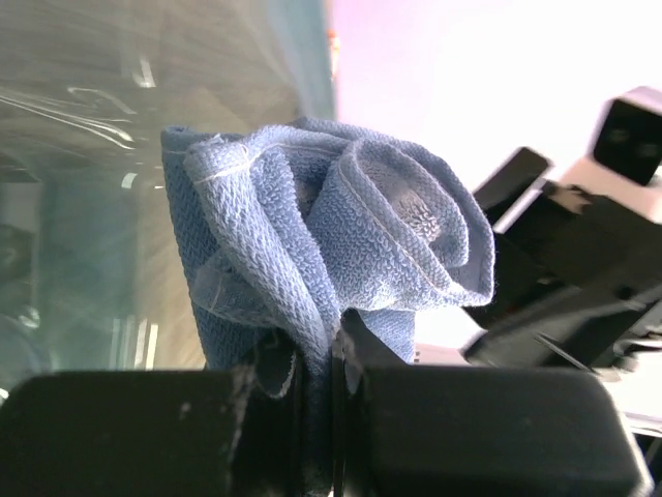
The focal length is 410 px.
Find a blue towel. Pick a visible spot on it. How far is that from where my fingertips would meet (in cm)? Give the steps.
Where the fingertips would meet: at (322, 300), depth ≈ 14.9 cm
Blue towel: at (366, 249), depth ≈ 10.5 cm
Ahead = object depth - fingertip depth = 10.5 - 14.9 = -4.4 cm
Right of the fingertips ≈ 1.2 cm
Down from the fingertips ≈ -1.9 cm
Distance = sqrt(ahead^2 + right^2 + down^2) = sqrt((-4.4)^2 + 1.2^2 + (-1.9)^2) = 4.9 cm
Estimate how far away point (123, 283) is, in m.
0.17
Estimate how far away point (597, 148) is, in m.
0.24
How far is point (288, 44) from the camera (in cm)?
41.5
